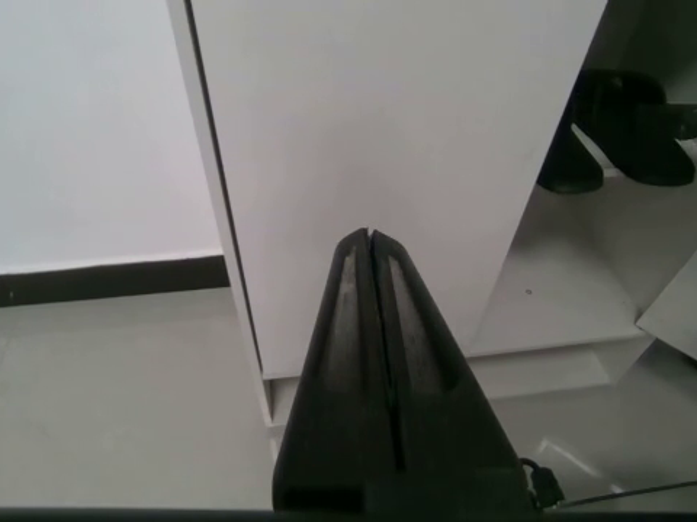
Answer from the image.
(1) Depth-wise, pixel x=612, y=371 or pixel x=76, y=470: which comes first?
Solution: Pretty sure it's pixel x=76, y=470.
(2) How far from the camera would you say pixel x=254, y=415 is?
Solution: Around 539 millimeters.
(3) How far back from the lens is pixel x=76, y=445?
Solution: Pixel x=76, y=445 sits about 510 millimeters away.
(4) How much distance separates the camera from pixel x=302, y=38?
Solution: The depth is 223 millimeters.
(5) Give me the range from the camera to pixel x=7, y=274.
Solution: Looks like 571 millimeters.
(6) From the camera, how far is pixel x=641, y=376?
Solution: Roughly 598 millimeters from the viewpoint.
